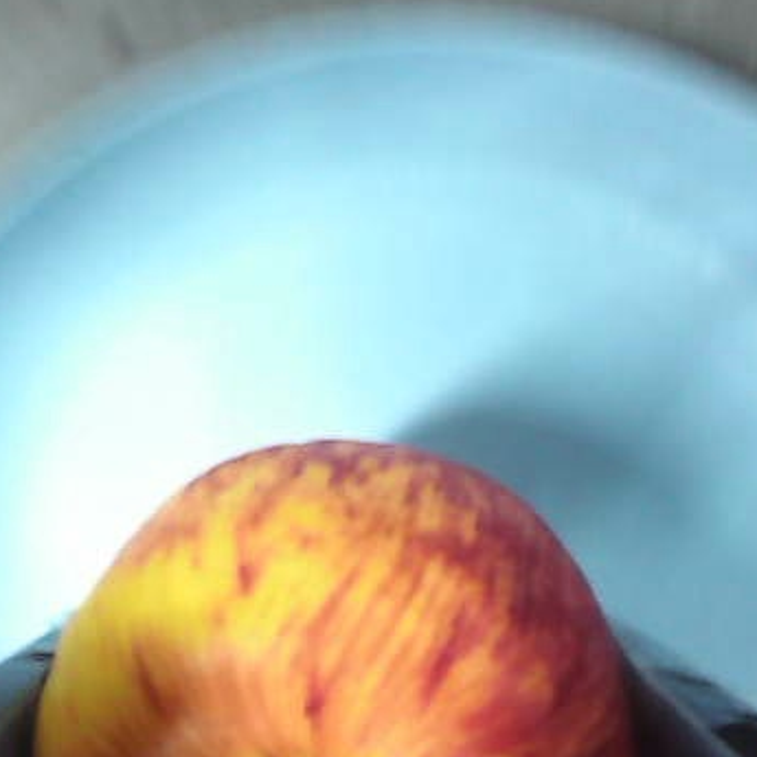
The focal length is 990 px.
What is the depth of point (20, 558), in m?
0.183
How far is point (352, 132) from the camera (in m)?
0.170
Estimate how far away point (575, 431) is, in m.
0.170
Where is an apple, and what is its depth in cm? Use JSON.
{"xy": [336, 685], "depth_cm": 9.0}
